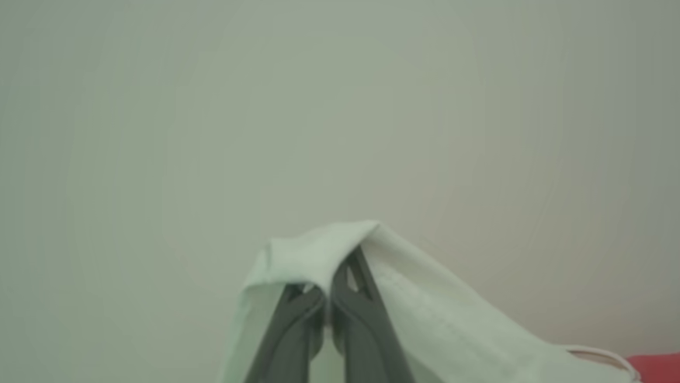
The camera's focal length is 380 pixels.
Q1. In terms of distance to the camera, which is greater: the point at (539, 24) or the point at (50, 108)?
A1. the point at (539, 24)

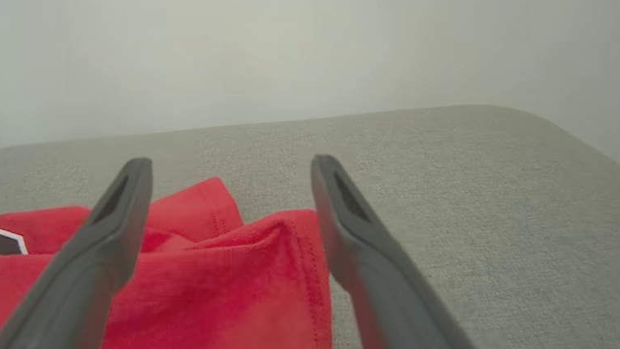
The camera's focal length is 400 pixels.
Q2. In terms of distance to the camera, which is greater: the point at (57, 211) or the point at (497, 208)?
A2. the point at (497, 208)

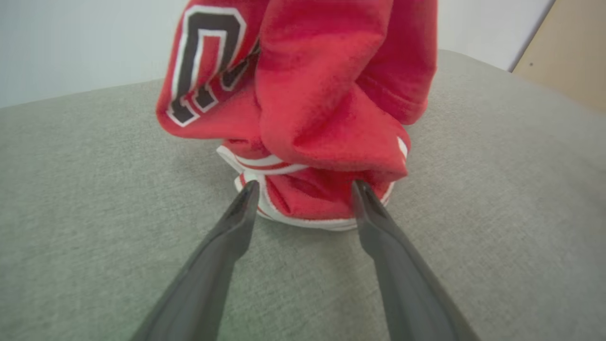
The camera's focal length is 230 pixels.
Q3. In terms of distance to the camera, which is greater: the point at (545, 183) or the point at (437, 103)?
A3. the point at (437, 103)

